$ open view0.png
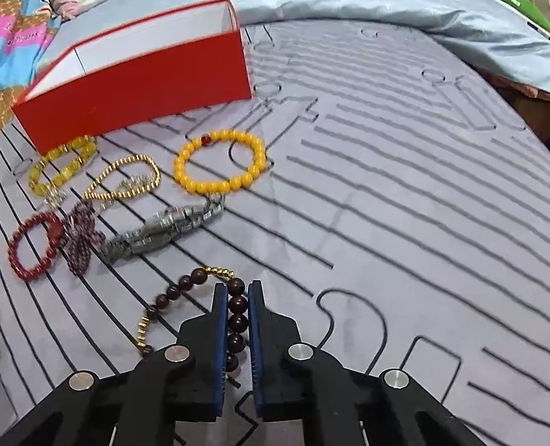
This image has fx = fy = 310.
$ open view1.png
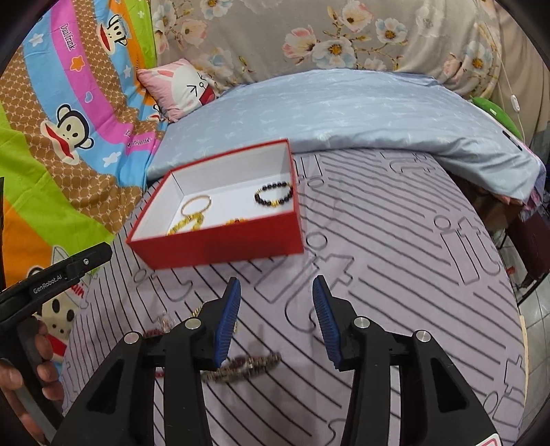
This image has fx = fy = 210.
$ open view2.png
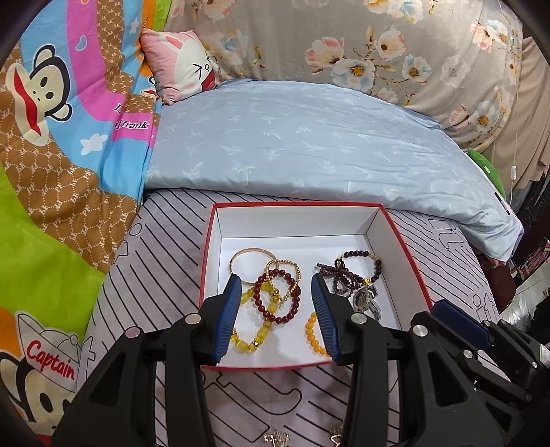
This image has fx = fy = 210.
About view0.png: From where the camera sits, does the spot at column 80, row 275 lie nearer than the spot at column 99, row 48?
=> yes
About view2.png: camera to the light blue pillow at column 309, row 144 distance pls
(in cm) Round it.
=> 43 centimetres
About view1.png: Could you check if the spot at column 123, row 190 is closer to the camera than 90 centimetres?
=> yes
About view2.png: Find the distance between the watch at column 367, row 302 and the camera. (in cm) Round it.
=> 23 centimetres
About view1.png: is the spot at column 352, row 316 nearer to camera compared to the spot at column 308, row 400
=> yes
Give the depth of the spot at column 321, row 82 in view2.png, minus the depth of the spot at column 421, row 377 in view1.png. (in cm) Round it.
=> 82 centimetres
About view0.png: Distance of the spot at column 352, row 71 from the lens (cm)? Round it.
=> 27 centimetres
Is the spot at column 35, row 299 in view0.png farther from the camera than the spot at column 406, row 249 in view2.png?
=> no
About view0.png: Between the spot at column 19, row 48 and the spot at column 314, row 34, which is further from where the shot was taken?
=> the spot at column 19, row 48
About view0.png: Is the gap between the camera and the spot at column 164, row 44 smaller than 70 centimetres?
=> yes
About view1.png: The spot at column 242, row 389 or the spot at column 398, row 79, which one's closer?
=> the spot at column 242, row 389
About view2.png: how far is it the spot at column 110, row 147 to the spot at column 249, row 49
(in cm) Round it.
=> 79 centimetres
